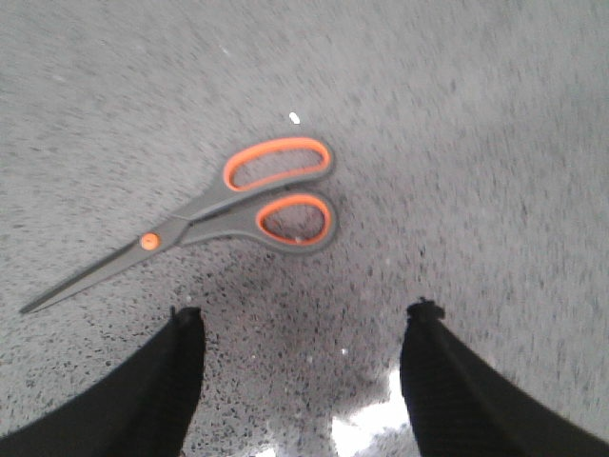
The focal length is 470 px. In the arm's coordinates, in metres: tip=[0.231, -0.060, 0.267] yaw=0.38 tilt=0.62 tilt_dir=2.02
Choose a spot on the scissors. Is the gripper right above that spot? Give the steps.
Scissors: at (224, 212)
Going straight down, the gripper lands at: (308, 337)
Gap right in the picture ≈ -0.053 m
Gap up in the picture ≈ 0.071 m
Picture right, in the arm's axes = (cos(yaw), sin(yaw)) = (cos(0.38), sin(0.38)) = (0.929, 0.371)
Picture up, in the arm's axes = (-sin(yaw), cos(yaw)) = (-0.371, 0.929)
Move = gap right × picture right + gap up × picture up = -0.053 × (0.929, 0.371) + 0.071 × (-0.371, 0.929) = (-0.076, 0.046) m
Goal = tip + move = (0.231, -0.060) + (-0.076, 0.046) = (0.155, -0.014) m
Distance to move = √((-0.076)² + 0.046²) = 0.089 m
Lined up (within 0.02 m)? 0.089 ≥ 0.02, so no
